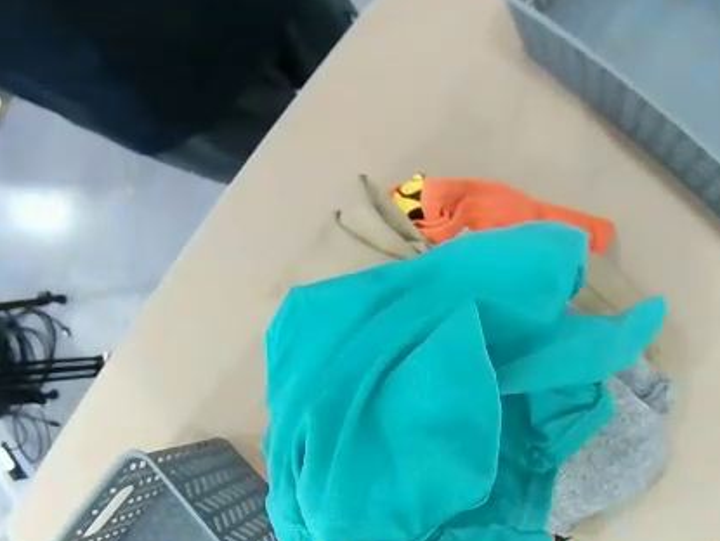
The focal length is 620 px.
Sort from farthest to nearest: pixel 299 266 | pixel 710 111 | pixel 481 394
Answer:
pixel 299 266, pixel 710 111, pixel 481 394

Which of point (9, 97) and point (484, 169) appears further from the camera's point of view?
point (9, 97)

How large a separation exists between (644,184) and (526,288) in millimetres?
368

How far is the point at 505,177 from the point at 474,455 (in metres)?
0.41

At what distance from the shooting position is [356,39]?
1.792 feet

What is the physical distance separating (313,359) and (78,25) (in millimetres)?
430

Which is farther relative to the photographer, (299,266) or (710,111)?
(299,266)

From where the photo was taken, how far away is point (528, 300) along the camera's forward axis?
0.526ft

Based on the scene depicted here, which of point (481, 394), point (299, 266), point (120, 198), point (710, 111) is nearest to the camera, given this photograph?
point (481, 394)

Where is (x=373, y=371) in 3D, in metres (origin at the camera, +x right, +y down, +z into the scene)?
(0.003, 0.022, 0.138)

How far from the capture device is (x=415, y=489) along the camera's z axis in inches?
4.89

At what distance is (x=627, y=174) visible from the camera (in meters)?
0.47

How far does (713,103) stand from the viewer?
0.45 metres

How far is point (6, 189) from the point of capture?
1815 millimetres

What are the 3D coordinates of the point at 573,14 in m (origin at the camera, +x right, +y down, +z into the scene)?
(0.181, -0.221, 0.486)

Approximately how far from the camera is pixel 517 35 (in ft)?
1.65

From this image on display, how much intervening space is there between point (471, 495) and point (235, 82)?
0.60 metres

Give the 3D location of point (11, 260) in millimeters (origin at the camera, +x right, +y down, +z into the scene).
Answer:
(-1108, -55, 1790)

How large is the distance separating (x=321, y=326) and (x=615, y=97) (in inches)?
13.81

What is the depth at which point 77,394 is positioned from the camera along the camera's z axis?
5.493 feet

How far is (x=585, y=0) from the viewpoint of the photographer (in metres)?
0.48

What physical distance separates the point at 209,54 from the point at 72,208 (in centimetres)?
132.5
